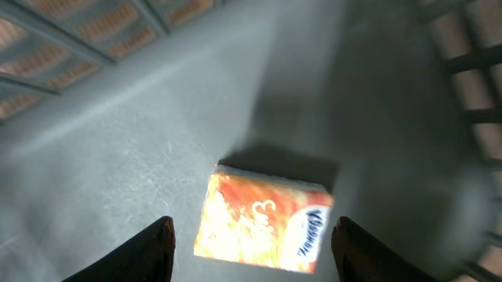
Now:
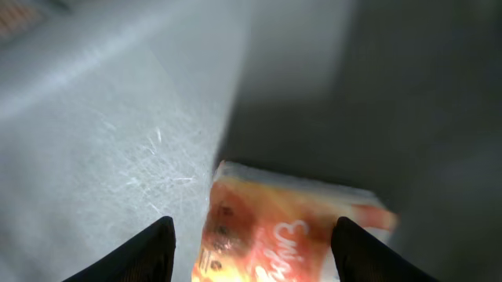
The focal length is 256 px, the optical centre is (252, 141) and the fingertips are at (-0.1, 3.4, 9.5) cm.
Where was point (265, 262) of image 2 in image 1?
[247, 231]
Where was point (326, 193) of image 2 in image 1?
[288, 184]
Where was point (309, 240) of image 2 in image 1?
[276, 214]
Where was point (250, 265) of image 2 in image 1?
[236, 233]
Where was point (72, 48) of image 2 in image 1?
[115, 86]
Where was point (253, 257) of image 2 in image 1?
[238, 227]
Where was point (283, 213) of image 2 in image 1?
[258, 196]
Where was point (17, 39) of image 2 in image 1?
[80, 83]
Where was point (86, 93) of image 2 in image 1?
[119, 117]
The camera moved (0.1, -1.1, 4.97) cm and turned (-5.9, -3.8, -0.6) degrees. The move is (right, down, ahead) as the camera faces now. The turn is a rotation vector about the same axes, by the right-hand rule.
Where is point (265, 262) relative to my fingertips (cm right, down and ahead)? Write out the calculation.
In image 1: (247, 231)
Lens distortion: small
With the camera's turn undone = (247, 231) rotated by (5.9, 3.8, 0.6) degrees = (263, 202)
Disparity in y = 202 - 262 = -60 px
Pixels from centre = 202 - 141 = 61 px
Depth = (focal length * move down - pixels from centre * move ahead) / disparity = (256 * (-1.1) - 61 * 4.97) / (-60) = (-281.6 - 303.17) / (-60) = -584.77 / (-60) = 9.7 cm
Right of the camera = (x - centre x) * depth / focal length = (265 - 252) * 9.7 / 256 = 0.5 cm
Down from the camera = (y - centre y) * depth / focal length = (262 - 141) * 9.7 / 256 = 4.6 cm
Offset = (right, down, depth) - fingertips = (0.5, 4.6, 9.7) - (-0.1, 3.4, 9.5) = (0.6, 1.2, 0.2) cm
Would the fingertips close on that exact spot? maybe
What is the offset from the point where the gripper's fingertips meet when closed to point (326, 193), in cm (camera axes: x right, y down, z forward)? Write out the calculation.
In image 1: (288, 184)
Lens distortion: small
With the camera's turn undone = (288, 184) rotated by (5.9, 3.8, 0.6) degrees = (305, 158)
Disparity in y = 158 - 193 = -35 px
Pixels from centre = 158 - 141 = 17 px
Depth = (focal length * move down - pixels from centre * move ahead) / disparity = (256 * (-1.1) - 17 * 4.97) / (-35) = (-281.6 - 84.49) / (-35) = -366.09 / (-35) = 10.5 cm
Right of the camera = (x - centre x) * depth / focal length = (326 - 252) * 10.5 / 256 = 3.0 cm
Down from the camera = (y - centre y) * depth / focal length = (193 - 141) * 10.5 / 256 = 2.1 cm
Offset = (right, down, depth) - fingertips = (3.0, 2.1, 10.5) - (-0.1, 3.4, 9.5) = (3.1, -1.3, 1.0) cm
Would the fingertips close on that exact spot? maybe
